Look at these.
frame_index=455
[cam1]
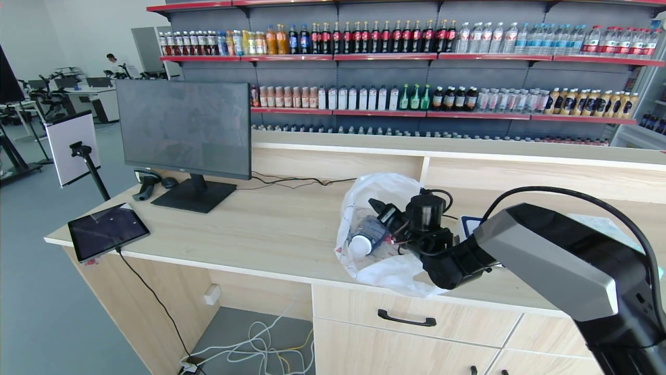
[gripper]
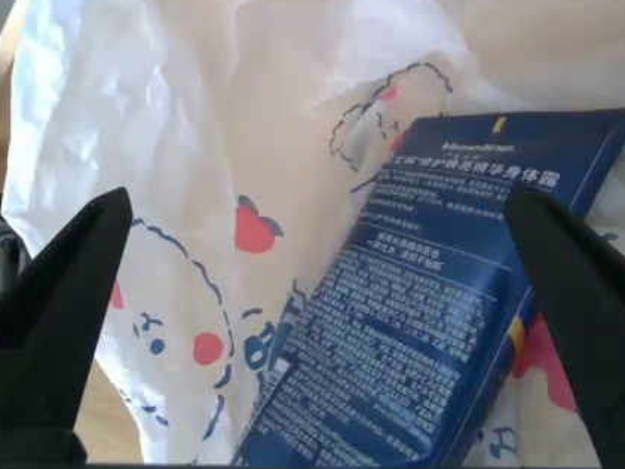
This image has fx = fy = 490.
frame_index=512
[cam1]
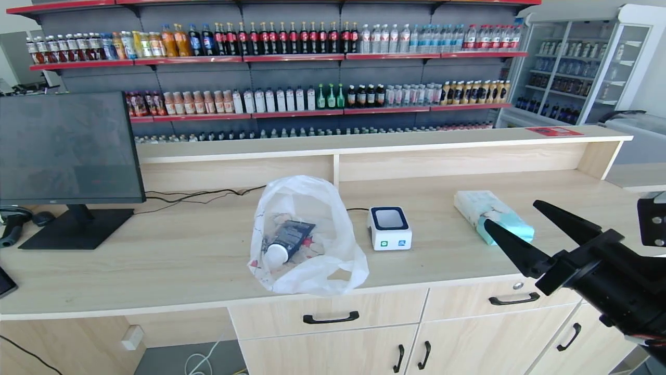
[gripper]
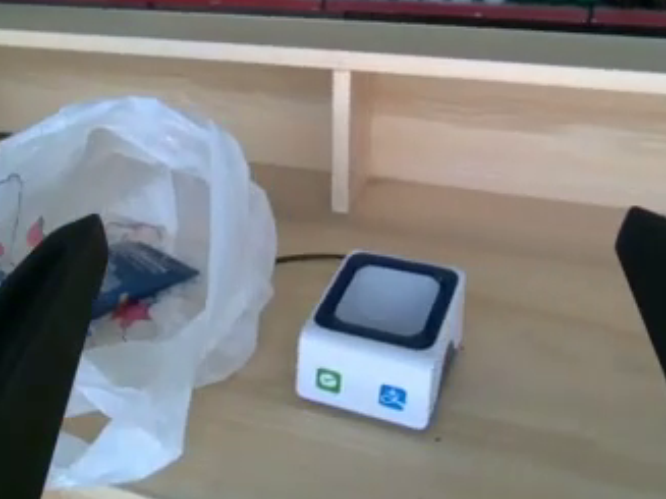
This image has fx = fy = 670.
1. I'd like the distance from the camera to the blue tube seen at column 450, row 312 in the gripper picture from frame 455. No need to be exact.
0.15m.
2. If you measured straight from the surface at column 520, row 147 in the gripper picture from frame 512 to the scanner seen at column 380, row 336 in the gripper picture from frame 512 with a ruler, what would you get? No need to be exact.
Somewhere around 0.39m.
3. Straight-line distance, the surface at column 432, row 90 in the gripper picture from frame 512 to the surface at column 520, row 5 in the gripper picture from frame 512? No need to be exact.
The distance is about 1.56m.
